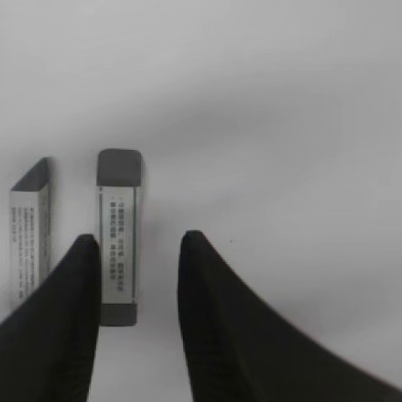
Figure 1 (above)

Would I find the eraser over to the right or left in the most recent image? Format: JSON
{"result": "left"}

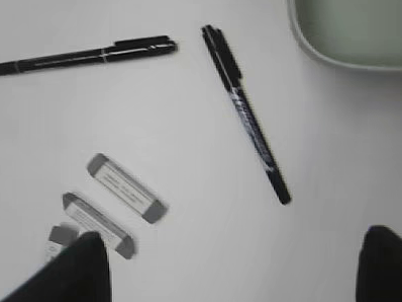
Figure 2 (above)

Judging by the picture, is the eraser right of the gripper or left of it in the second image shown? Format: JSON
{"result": "left"}

